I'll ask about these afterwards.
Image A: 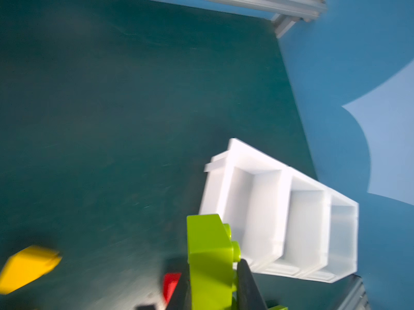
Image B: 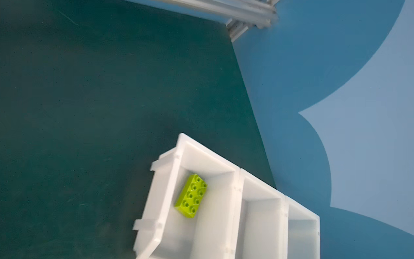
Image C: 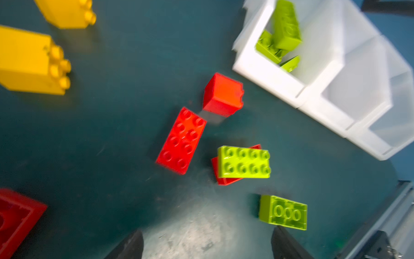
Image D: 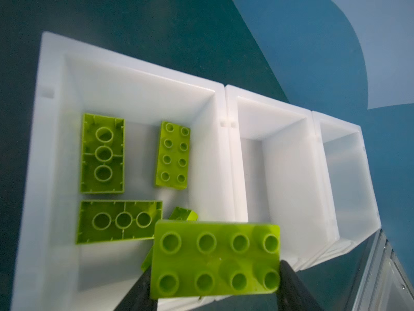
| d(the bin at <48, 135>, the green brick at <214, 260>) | 104 mm |
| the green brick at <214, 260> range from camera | 78 mm |
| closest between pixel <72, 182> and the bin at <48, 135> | the bin at <48, 135> |
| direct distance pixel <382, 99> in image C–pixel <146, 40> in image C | 354 mm |
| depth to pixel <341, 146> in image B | 502 mm |
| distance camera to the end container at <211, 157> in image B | 326 mm |
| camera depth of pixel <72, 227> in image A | 220 mm |
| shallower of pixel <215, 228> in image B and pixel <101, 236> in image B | pixel <101, 236> in image B |
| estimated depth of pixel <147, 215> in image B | 284 mm |
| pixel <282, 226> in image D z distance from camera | 222 mm |
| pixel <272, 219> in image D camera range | 236 mm |
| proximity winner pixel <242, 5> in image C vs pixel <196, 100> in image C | pixel <196, 100> in image C |
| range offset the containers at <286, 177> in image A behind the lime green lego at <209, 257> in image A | 216 mm |
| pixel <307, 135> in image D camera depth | 196 mm |
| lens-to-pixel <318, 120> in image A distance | 469 mm |
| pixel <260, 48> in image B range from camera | 587 mm |
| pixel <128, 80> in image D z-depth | 129 mm |
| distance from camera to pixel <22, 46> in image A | 235 mm |
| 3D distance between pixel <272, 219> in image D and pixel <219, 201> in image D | 139 mm |
